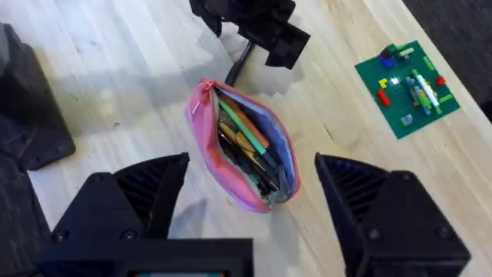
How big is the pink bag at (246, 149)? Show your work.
Real size ≈ 20.9 cm
Edges: (205, 78), (278, 202)
Apparent size = √((278 − 205)² + (202 − 78)²) = 144 px
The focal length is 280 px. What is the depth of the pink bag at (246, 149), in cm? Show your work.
Depth = focal length × real size / apparent size = 280 × 20.9 / 144 = 40.6 cm
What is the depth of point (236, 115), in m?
0.43
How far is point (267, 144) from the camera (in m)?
0.42
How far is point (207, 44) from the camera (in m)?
0.51
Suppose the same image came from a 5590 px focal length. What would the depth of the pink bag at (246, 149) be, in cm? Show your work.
Depth = focal length × real size / apparent size = 5590 × 20.9 / 144 = 811.3 cm
